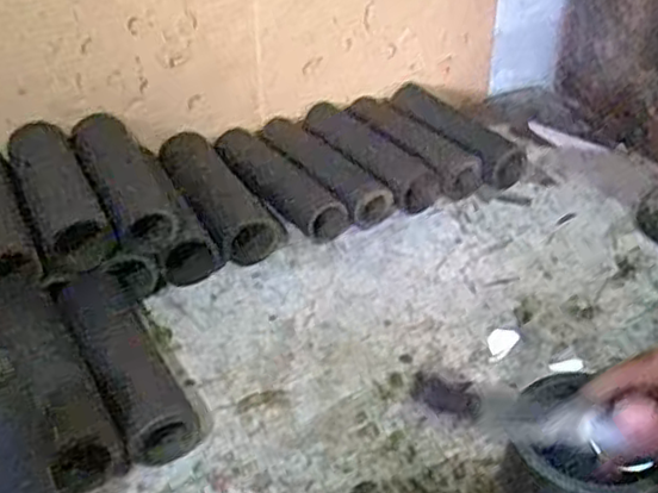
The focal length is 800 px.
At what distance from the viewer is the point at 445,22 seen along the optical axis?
937mm

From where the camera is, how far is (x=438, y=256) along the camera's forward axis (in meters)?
0.786

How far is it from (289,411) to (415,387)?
0.105 meters

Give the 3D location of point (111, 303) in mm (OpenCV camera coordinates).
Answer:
(-173, 45, 656)

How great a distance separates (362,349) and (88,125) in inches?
14.10

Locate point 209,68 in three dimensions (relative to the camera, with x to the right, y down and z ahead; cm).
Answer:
(-12.2, -18.3, 83.7)

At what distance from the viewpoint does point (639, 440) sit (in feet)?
1.153

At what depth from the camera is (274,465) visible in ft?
1.949

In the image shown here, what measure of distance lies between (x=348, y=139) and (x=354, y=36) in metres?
0.120

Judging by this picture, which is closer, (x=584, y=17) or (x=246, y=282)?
(x=246, y=282)

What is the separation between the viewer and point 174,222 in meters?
0.732

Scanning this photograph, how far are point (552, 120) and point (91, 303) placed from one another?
2.030 ft

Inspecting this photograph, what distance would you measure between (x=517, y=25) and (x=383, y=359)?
53.4 centimetres

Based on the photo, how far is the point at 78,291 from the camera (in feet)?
2.149

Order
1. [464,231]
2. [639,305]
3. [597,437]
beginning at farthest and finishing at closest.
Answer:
[464,231] > [639,305] > [597,437]

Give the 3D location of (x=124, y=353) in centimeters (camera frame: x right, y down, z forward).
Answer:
(-15.5, 8.1, 62.4)

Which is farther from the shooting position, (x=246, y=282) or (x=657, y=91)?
(x=657, y=91)

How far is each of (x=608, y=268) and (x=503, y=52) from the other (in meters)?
0.370

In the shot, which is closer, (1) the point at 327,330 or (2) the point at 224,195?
(1) the point at 327,330

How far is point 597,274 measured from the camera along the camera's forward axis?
759 millimetres

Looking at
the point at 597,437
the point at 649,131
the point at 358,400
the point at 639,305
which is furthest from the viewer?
the point at 649,131

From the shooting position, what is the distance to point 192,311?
28.46 inches

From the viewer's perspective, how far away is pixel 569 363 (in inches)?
26.43
